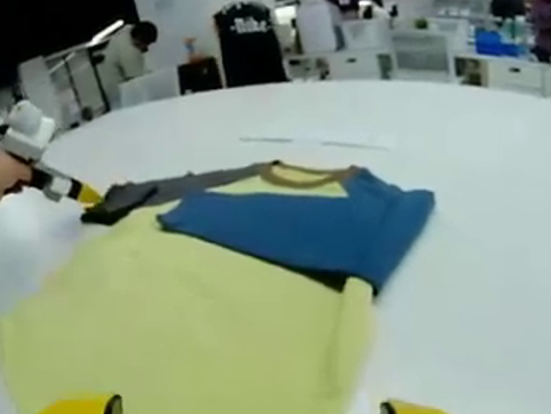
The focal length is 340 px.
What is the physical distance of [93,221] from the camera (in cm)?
45.3

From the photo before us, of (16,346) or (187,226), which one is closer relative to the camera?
(16,346)

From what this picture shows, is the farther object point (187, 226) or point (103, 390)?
point (187, 226)

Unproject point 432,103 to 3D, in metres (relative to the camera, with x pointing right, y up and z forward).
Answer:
(0.357, 0.240, 0.688)

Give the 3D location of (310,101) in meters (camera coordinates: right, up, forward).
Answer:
(0.093, 0.270, 0.838)

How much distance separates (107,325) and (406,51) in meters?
2.36

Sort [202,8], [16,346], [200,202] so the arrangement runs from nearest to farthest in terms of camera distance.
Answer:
[16,346]
[200,202]
[202,8]

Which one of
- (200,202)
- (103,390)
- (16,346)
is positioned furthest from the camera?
(200,202)

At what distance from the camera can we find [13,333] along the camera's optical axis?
0.26 meters

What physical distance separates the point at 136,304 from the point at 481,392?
27.2 centimetres

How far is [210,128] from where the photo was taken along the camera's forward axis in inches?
31.12

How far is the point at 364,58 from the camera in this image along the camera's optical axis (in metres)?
2.20

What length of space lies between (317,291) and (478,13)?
6.32 m

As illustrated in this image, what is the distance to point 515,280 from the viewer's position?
8.36 inches

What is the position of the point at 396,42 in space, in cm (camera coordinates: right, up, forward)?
(84.9, 113.4, 202.7)

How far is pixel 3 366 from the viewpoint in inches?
8.60

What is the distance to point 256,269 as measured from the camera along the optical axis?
11.33 inches

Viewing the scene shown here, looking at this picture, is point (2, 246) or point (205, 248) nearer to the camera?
point (205, 248)

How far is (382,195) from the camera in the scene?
0.35 metres

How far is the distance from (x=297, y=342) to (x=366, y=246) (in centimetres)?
10.8

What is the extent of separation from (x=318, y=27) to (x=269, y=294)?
2604mm

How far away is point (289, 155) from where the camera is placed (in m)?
0.53

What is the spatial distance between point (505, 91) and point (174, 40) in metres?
3.18
